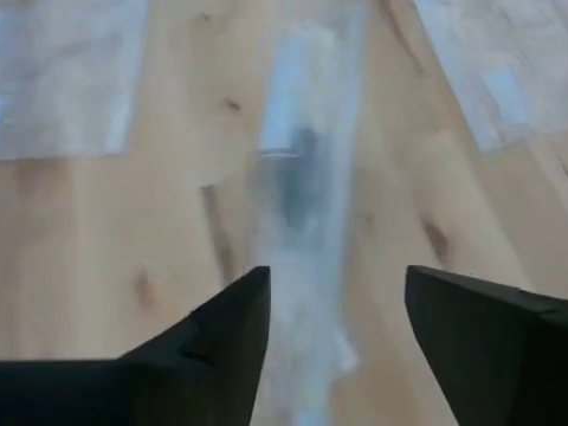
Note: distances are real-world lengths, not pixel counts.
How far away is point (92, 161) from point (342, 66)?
0.199 m

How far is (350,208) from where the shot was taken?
24.8 centimetres

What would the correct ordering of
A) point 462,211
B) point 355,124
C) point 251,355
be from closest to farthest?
1. point 251,355
2. point 462,211
3. point 355,124

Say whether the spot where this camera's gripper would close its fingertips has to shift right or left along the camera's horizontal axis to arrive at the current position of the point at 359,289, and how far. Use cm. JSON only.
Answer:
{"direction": "right", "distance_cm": 3.0}

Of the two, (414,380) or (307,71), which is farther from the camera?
(307,71)

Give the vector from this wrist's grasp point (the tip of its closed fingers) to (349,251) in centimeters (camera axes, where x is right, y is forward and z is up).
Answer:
(2.6, 13.0, -0.5)

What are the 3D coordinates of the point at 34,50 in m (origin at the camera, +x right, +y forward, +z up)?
(-0.215, 0.338, 0.140)

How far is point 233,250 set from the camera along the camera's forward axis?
0.819 feet

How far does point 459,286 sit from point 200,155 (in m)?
0.226

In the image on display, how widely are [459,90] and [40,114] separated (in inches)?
12.68

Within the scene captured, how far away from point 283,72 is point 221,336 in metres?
0.260

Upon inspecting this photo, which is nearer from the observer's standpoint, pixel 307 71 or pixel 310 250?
pixel 310 250

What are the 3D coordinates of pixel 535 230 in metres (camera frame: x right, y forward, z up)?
(0.154, 0.226, -0.010)

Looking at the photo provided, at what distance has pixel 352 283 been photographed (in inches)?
9.12

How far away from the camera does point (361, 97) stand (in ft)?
0.905

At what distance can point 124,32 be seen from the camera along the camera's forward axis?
33.1cm

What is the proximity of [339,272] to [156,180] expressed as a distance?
0.471 ft

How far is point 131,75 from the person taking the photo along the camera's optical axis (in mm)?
313

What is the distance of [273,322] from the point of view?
0.231 metres

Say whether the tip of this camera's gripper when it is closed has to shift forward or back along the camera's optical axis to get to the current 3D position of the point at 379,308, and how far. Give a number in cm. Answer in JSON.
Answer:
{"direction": "forward", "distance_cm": 11.6}

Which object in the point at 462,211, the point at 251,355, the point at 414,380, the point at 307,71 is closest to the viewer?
the point at 251,355

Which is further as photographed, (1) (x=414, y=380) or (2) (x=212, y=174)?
(2) (x=212, y=174)

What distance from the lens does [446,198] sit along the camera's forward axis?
0.241m

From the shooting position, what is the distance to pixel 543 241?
8.78 inches

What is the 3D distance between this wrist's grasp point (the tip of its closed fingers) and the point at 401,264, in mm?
136

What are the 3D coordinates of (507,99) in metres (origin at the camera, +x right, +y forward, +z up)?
(0.155, 0.259, 0.079)

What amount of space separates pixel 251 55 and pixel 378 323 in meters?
0.221
